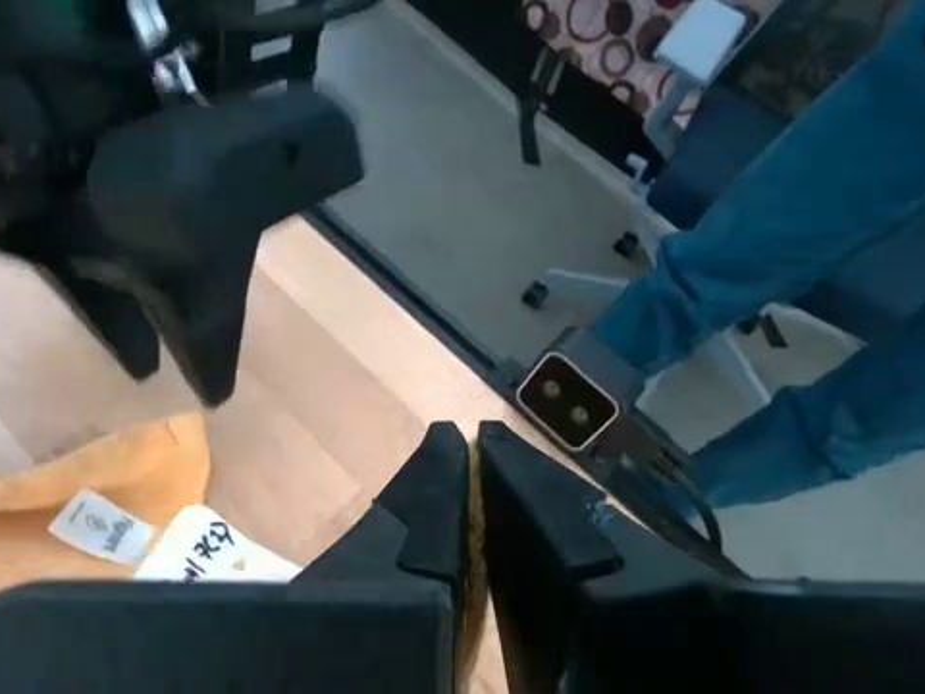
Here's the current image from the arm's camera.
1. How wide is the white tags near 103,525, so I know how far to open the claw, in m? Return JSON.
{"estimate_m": 0.019}
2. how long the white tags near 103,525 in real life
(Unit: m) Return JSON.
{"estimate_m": 0.034}
